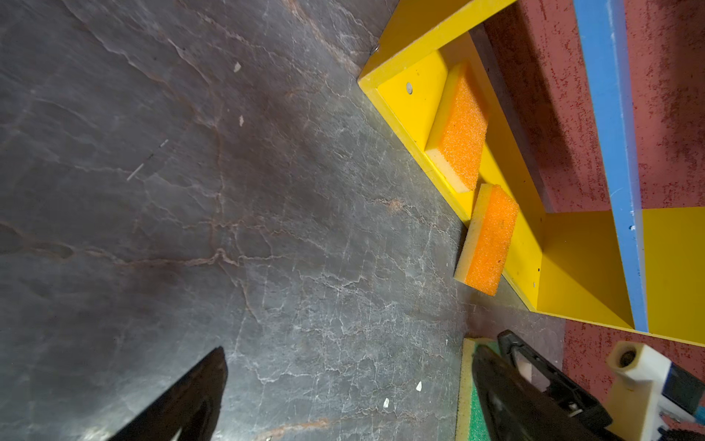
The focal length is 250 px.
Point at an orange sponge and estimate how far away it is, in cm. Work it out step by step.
Pixel: (483, 256)
Edge pixels: (474, 287), (502, 190)
Apparent size = √((502 − 474)² + (287 − 190)²) = 101 px
Physical size ≈ 12.2 cm
Depth = focal length × physical size / apparent size = 250 × 12.2 / 101 = 30.2 cm
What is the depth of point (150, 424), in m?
0.062
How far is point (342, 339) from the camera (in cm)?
18.7
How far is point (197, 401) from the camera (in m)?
0.078
